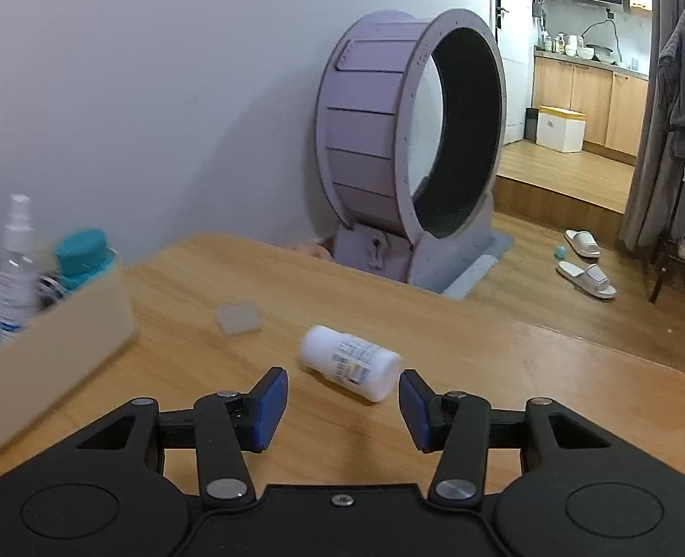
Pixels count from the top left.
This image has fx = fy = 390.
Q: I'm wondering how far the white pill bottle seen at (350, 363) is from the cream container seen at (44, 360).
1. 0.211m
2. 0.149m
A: 1
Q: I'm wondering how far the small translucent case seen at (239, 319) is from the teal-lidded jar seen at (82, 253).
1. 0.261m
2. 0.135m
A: 2
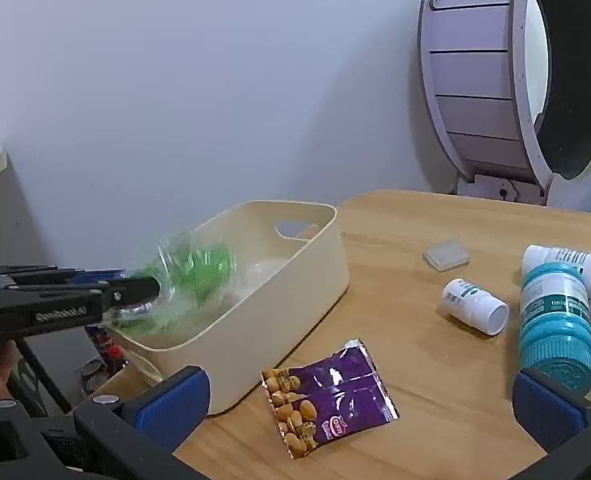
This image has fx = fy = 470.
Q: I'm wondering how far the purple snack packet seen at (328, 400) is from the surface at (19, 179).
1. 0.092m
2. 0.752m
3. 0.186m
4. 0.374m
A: 2
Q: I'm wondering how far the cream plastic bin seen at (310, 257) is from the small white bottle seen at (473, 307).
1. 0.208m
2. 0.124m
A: 2
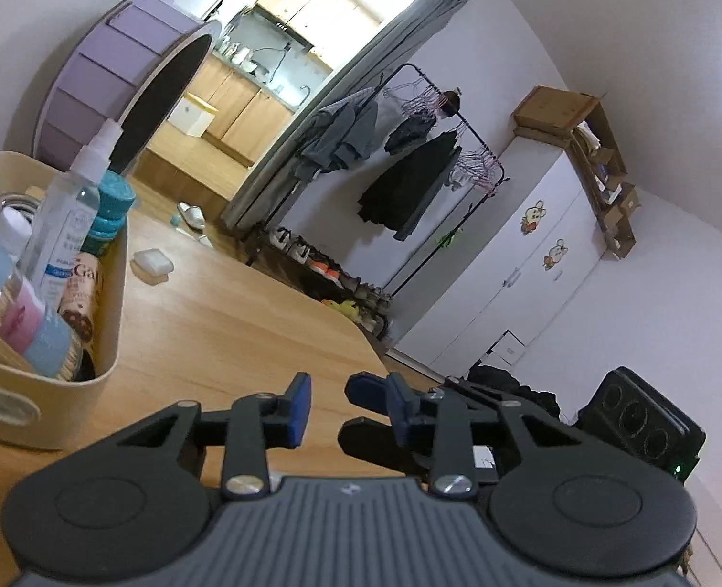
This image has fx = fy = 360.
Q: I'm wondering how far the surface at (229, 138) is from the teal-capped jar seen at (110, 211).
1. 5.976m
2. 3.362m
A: 2
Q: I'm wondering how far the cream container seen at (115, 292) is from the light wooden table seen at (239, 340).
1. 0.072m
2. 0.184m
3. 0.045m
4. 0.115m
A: 2
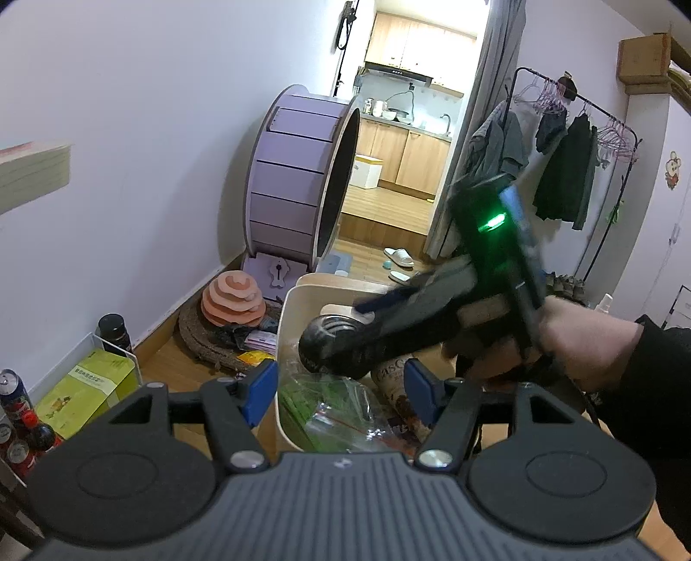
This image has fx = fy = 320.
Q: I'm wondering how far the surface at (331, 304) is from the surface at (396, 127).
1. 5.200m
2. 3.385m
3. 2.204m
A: 2
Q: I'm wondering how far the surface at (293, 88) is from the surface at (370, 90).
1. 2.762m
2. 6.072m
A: 1
